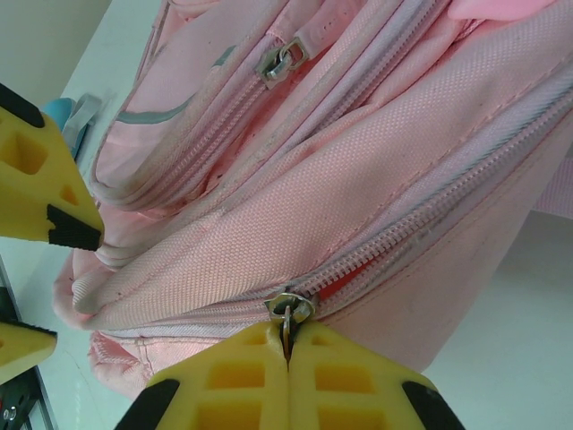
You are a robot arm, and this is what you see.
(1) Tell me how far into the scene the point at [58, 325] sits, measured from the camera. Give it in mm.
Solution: Roughly 384 mm.
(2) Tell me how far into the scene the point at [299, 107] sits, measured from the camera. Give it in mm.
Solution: Roughly 94 mm.
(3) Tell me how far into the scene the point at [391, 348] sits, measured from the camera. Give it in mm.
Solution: Roughly 106 mm.
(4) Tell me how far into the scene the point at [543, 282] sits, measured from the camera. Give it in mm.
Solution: Roughly 163 mm.
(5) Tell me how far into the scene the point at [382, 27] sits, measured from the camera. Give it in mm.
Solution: Roughly 93 mm.
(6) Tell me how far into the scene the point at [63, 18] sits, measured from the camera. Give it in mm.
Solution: Roughly 549 mm.
